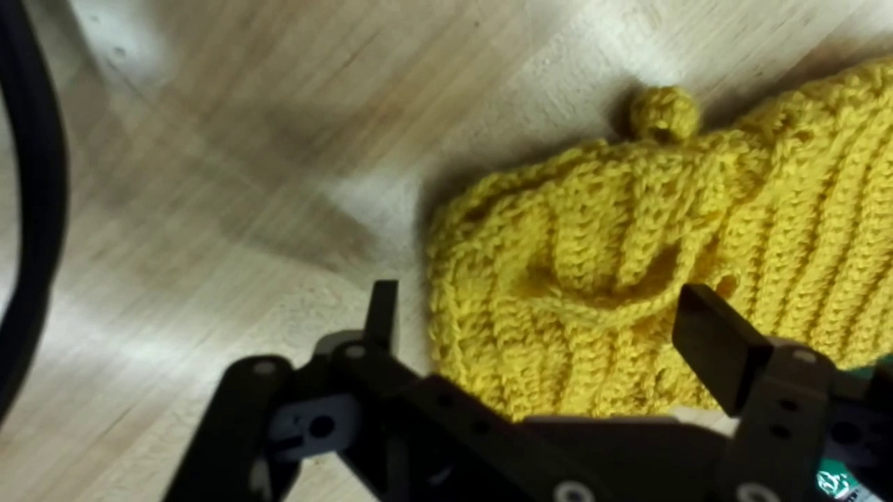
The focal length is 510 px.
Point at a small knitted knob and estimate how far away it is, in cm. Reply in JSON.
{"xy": [664, 115], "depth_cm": 16.4}
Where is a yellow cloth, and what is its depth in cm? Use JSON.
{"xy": [571, 362], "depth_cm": 19.3}
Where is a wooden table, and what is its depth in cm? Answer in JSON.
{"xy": [280, 292], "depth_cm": 16.1}
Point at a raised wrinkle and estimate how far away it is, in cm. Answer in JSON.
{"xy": [607, 314], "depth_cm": 18.0}
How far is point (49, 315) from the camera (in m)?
0.140
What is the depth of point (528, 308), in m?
0.178
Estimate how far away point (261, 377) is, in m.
0.104
